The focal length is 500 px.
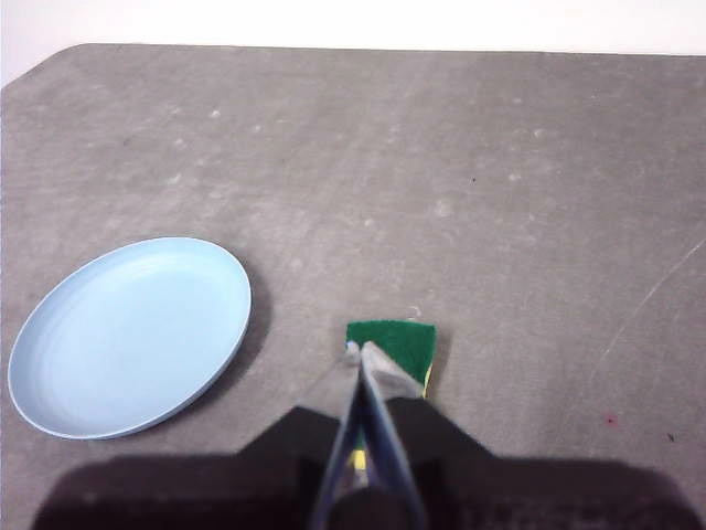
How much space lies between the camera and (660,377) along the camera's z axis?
1.166ft

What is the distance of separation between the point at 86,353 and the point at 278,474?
1.438 ft

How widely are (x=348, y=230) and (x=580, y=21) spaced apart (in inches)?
17.13

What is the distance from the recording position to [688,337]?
0.373 metres

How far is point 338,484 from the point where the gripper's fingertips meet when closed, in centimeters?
4.4

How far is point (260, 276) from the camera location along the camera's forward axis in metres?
0.470

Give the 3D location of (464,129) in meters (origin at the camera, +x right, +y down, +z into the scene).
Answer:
(0.122, -0.158, 0.588)

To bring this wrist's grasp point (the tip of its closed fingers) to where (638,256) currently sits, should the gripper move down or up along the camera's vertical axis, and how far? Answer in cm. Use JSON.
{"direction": "up", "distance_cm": 3.2}

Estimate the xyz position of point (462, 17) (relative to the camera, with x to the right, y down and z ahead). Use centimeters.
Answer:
(13.9, -34.0, 68.9)

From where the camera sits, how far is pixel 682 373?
1.163 feet

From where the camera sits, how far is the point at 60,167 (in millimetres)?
641

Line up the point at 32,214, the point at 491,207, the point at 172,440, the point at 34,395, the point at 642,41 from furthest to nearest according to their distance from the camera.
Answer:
1. the point at 642,41
2. the point at 32,214
3. the point at 491,207
4. the point at 34,395
5. the point at 172,440

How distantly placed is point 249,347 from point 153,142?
0.374 meters

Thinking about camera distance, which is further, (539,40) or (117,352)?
(539,40)

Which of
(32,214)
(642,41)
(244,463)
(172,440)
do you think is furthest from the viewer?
(642,41)

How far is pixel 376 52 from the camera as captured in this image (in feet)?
2.473

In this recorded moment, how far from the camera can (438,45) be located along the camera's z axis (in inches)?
28.71

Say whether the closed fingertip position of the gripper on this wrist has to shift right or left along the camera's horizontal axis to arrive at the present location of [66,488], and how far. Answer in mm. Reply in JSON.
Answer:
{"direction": "left", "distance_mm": 31}

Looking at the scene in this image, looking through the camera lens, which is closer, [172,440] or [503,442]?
[503,442]

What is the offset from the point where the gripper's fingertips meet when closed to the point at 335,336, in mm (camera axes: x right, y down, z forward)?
(-22, 35, 281)

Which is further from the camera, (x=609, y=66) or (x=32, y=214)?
(x=609, y=66)

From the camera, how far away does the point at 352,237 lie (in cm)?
49.1

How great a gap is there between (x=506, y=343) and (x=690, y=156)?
0.996 feet

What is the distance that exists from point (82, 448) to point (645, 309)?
17.53 inches

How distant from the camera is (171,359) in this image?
41.2cm

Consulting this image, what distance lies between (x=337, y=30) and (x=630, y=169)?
47.7 centimetres

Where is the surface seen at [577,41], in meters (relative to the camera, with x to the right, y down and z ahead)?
(0.288, -0.297, 0.668)
